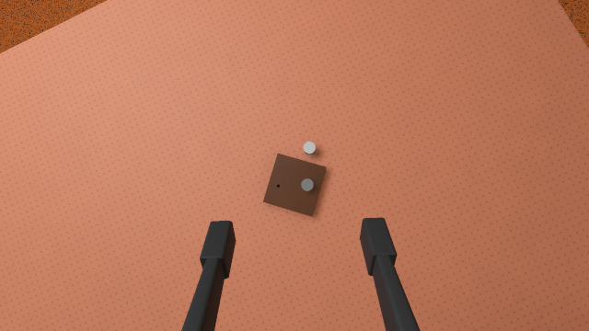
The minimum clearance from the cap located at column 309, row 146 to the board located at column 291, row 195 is 1.1 centimetres.
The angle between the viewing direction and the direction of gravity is 7 degrees.
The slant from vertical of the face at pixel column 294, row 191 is 90 degrees.
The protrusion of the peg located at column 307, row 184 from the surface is 0.8 centimetres.
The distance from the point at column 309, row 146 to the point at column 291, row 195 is 7.3 centimetres.
